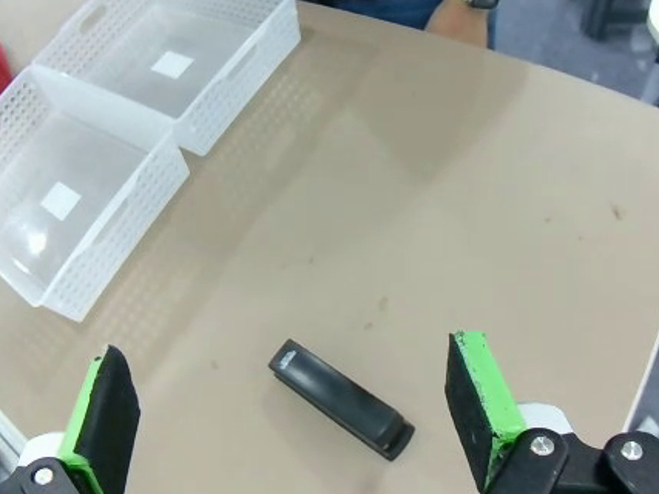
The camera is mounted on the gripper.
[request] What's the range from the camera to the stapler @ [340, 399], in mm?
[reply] about 389 mm
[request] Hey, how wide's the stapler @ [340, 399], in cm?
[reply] about 3.3 cm
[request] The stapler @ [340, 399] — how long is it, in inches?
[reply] about 4.6 in
